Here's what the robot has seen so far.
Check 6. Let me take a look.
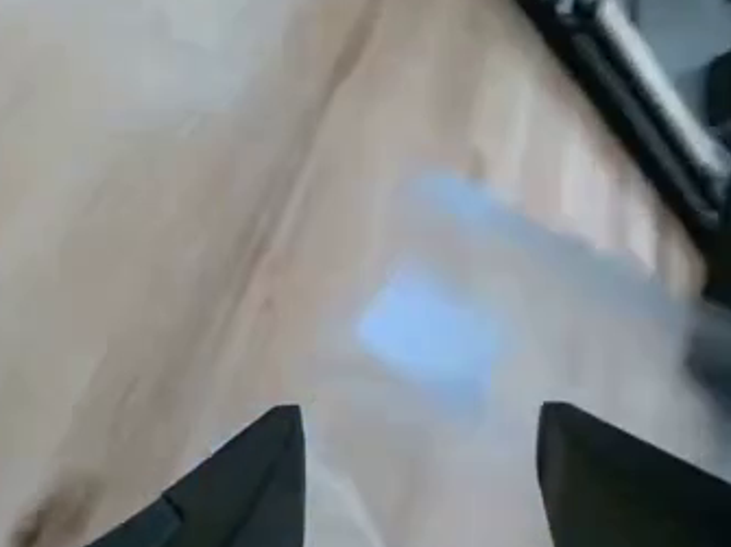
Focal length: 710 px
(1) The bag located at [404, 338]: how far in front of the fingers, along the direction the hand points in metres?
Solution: 0.198
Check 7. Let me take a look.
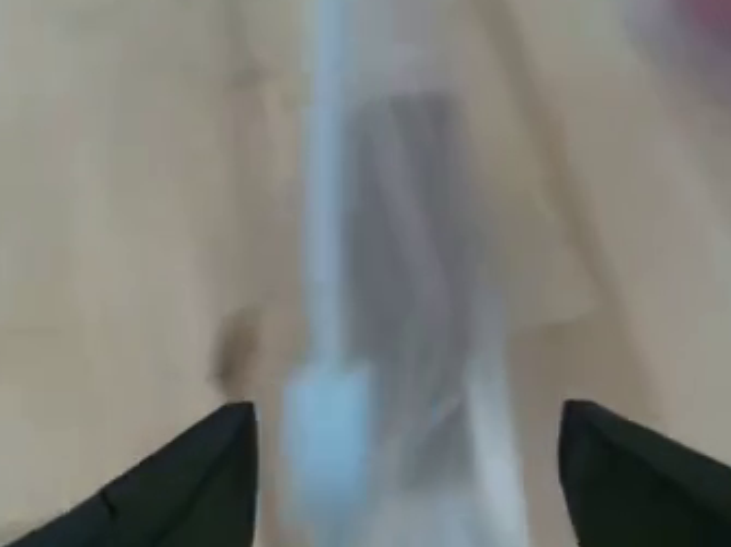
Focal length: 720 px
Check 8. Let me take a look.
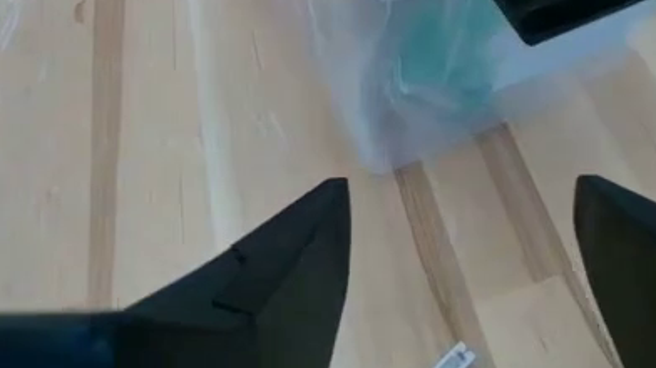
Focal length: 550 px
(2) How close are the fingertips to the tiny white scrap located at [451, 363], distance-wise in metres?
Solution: 0.108
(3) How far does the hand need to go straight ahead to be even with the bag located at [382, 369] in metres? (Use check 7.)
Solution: 0.120
